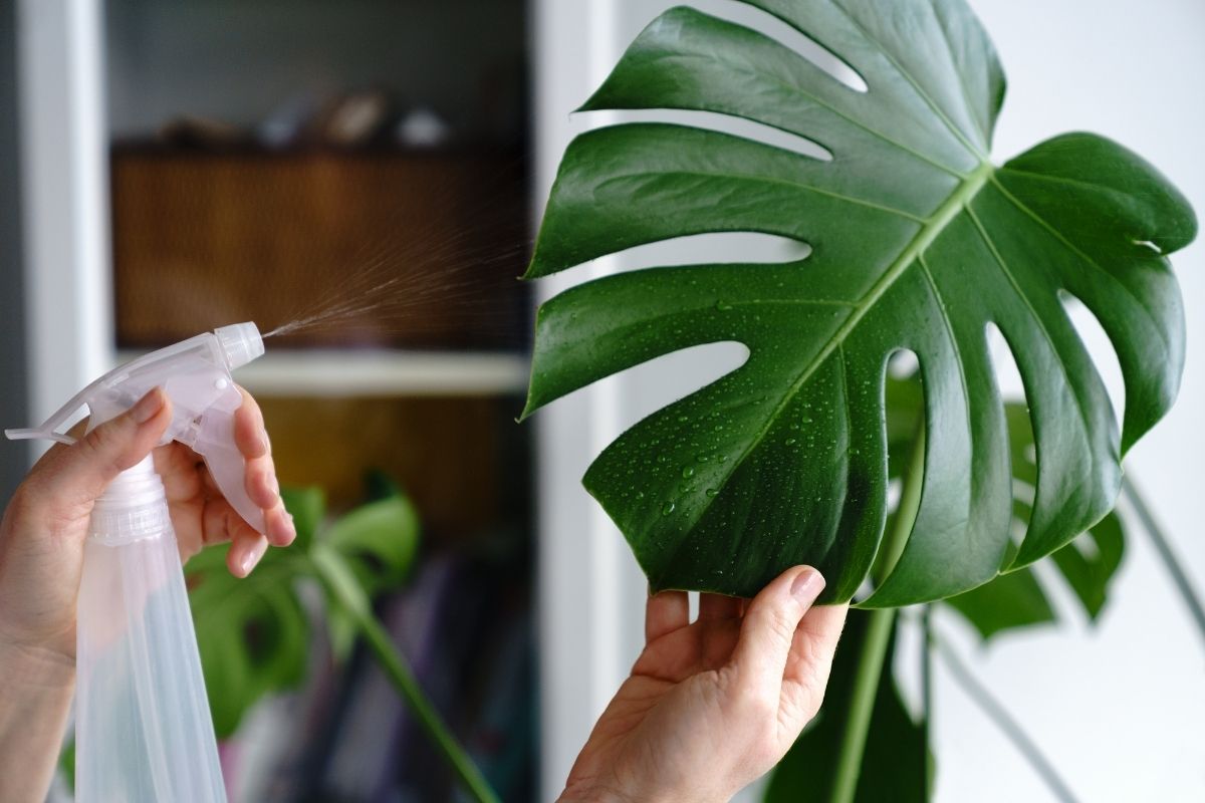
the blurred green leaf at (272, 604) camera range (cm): 80
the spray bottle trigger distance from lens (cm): 55
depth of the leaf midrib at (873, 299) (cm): 51
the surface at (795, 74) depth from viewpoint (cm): 52
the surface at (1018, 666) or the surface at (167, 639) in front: surface at (167, 639)
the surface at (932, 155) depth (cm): 53
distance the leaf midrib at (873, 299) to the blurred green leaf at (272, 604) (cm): 44
